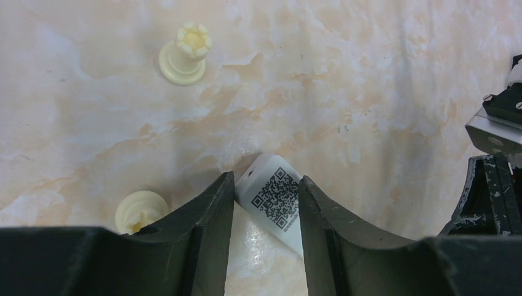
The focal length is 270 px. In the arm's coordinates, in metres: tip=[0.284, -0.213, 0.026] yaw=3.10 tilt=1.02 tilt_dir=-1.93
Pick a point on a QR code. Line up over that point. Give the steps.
QR code: at (274, 200)
Going straight down, the gripper lands at: (265, 182)
Error right in the picture ≈ 0.004 m
Error up in the picture ≈ -0.010 m
Picture right, in the arm's axes = (cos(yaw), sin(yaw)) = (cos(3.10), sin(3.10)) = (-0.999, 0.042)
Picture up, in the arm's axes = (-sin(yaw), cos(yaw)) = (-0.042, -0.999)
Move = error right × picture right + error up × picture up = 0.004 × (-0.999, 0.042) + (-0.010) × (-0.042, -0.999) = (-0.004, 0.010) m
Target = tip + move = (0.284, -0.213) + (-0.004, 0.010) = (0.280, -0.203) m
Distance to move = √((-0.004)² + 0.010²) = 0.011 m
Lined up before moving (within 0.02 m)? 0.011 < 0.02, so yes
